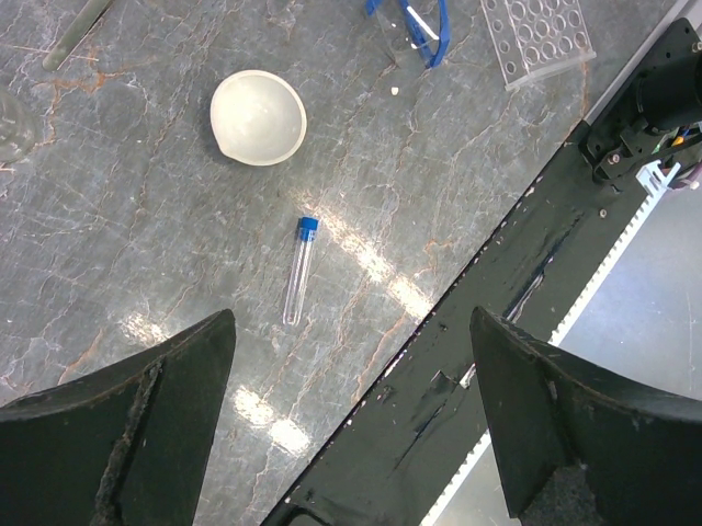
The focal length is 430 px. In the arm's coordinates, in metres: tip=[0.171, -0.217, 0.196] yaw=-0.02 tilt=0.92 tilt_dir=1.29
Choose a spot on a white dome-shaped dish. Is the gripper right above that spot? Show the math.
White dome-shaped dish: at (257, 112)
Going straight down, the gripper lands at: (278, 290)
Offset right in the image ≈ -0.018 m
Offset up in the image ≈ 0.127 m
Image right, in the arm's axes = (cos(yaw), sin(yaw)) = (cos(-0.02), sin(-0.02)) = (1.000, -0.020)
Image up, in the arm's axes = (-sin(yaw), cos(yaw)) = (0.020, 1.000)
Move = offset right · image right + offset up · image up = -0.018 · (1.000, -0.020) + 0.127 · (0.020, 1.000) = (-0.015, 0.127) m
Target = tip + move = (0.171, -0.217) + (-0.015, 0.127) = (0.156, -0.090) m
Distance to move = √((-0.015)² + 0.127²) = 0.128 m
Lined up (within 0.02 m)? 0.128 ≥ 0.02, so no
